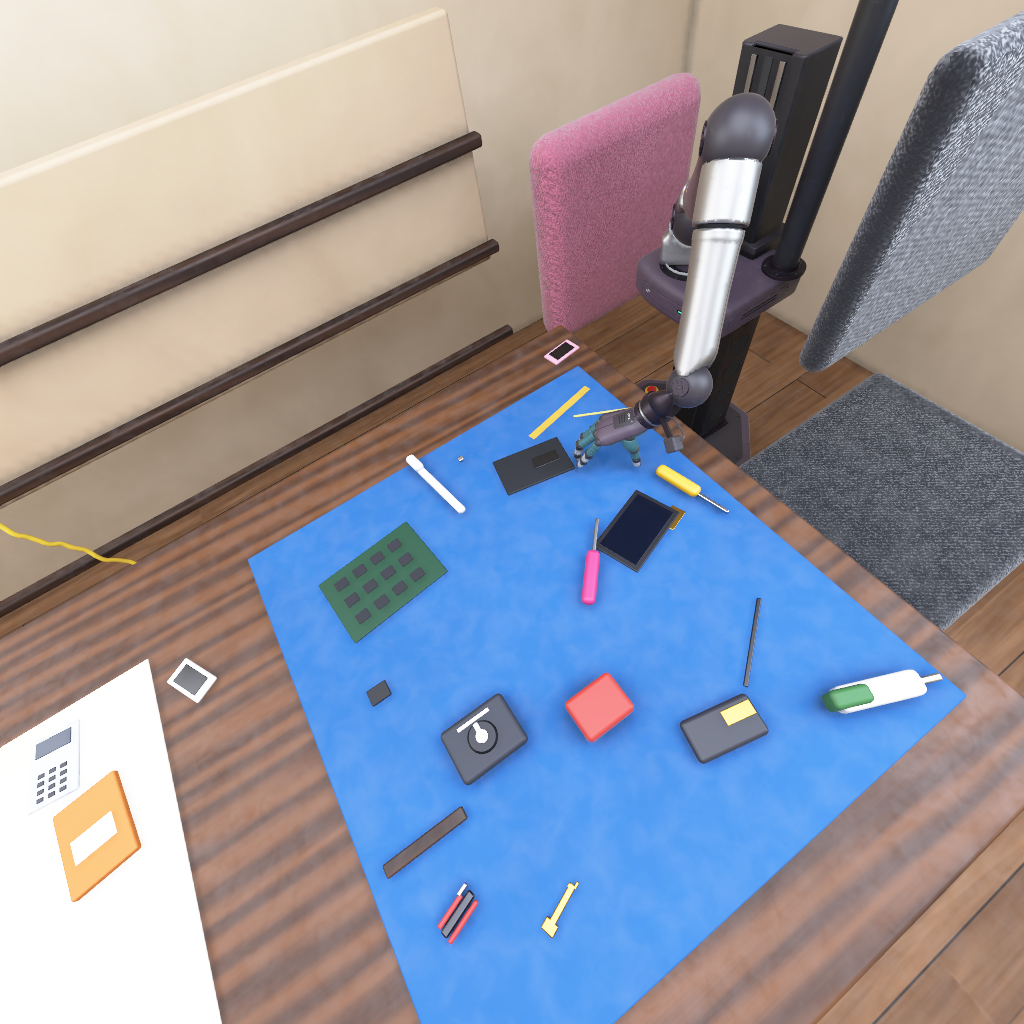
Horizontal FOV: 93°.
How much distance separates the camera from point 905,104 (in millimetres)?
1462

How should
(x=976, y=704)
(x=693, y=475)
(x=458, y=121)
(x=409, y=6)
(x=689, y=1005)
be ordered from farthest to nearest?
1. (x=409, y=6)
2. (x=458, y=121)
3. (x=693, y=475)
4. (x=976, y=704)
5. (x=689, y=1005)

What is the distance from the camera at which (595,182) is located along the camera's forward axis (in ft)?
4.25

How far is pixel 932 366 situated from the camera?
179.1 centimetres

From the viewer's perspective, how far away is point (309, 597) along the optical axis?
979mm

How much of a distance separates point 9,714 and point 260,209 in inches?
45.60

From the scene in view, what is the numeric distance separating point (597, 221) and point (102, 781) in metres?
1.71

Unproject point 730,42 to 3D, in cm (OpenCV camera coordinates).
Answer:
(80.5, -173.0, 177.7)

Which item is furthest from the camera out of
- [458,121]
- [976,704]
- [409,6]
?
[409,6]

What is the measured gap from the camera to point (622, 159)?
1292 mm

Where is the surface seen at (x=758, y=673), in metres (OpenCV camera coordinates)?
(0.404, 0.265, 0.791)

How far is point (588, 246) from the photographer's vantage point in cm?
142.8

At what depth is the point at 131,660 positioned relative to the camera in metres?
0.97

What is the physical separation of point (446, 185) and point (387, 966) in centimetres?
159.5

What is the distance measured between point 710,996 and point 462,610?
2.064ft

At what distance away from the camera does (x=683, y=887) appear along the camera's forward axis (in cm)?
66.3

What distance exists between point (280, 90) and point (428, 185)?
0.37 meters

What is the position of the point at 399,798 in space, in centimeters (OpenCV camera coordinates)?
(-17.9, 45.6, 76.8)

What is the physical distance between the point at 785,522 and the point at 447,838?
0.81m

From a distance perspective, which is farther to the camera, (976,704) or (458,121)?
(458,121)

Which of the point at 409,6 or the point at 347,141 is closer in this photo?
the point at 347,141

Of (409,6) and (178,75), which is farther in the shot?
(409,6)

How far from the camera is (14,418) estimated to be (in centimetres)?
108.7
